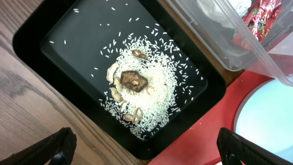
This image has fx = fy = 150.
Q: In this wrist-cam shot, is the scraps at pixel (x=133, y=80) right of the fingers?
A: No
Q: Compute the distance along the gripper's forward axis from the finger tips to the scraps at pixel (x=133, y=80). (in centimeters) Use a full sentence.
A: The fingertips would draw even with the scraps at pixel (x=133, y=80) after a forward move of 14.1 centimeters.
